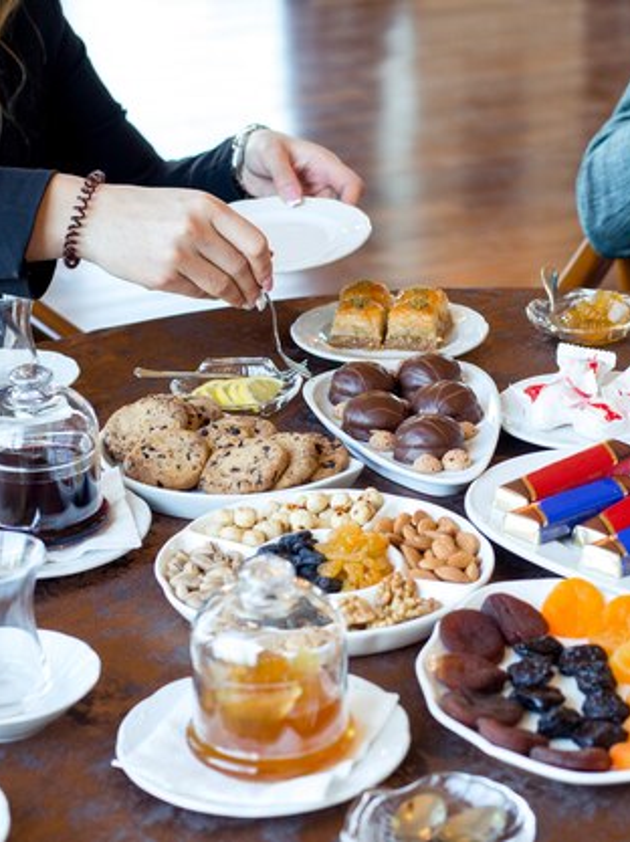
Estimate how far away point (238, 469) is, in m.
1.682
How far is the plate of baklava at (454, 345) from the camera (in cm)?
211.3
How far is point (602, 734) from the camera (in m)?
1.250
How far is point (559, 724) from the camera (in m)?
1.259
